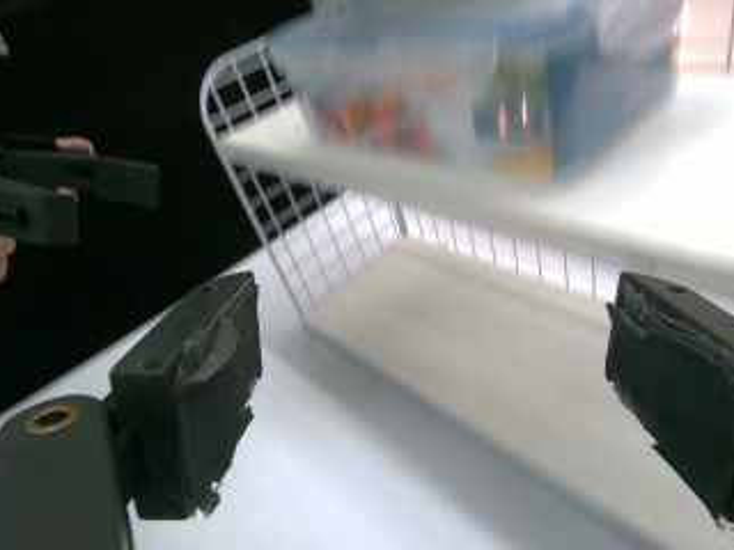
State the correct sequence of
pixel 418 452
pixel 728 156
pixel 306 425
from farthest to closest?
pixel 306 425 → pixel 418 452 → pixel 728 156

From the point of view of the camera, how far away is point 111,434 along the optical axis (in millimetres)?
65

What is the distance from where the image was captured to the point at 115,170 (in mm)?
294

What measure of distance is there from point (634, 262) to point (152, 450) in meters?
0.166

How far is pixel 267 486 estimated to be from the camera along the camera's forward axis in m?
0.371

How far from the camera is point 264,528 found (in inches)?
13.60

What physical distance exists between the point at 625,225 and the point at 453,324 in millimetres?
254

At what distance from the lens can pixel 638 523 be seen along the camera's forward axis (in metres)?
0.261

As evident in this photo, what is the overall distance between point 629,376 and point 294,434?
0.347m

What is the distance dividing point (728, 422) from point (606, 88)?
7.12 inches

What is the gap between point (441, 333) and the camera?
42.0 centimetres

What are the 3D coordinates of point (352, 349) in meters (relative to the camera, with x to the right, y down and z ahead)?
(-0.012, 0.065, 0.440)

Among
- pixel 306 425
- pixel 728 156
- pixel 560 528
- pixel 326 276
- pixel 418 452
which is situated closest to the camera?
pixel 728 156

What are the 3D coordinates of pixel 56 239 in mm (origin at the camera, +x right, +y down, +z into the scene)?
(-137, -16, 227)

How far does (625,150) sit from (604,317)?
0.636 ft

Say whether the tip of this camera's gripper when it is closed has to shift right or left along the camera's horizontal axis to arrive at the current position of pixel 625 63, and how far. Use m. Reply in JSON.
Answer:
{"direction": "right", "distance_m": 0.098}

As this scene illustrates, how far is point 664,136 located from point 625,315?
6.63 inches

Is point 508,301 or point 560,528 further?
point 508,301

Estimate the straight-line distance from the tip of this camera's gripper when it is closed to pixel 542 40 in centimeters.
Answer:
12.4

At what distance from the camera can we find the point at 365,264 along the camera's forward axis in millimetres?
537

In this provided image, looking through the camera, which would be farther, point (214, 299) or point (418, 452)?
point (418, 452)

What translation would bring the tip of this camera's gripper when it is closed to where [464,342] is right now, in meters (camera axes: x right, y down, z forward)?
(0.065, 0.049, 0.291)

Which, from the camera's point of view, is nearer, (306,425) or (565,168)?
(565,168)

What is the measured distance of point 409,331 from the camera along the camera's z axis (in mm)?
434

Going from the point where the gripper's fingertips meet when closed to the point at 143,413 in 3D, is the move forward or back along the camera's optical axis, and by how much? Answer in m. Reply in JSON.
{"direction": "back", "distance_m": 0.042}

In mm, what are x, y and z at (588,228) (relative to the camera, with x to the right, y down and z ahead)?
(83, -18, 182)

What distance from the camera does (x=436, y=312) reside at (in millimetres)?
440
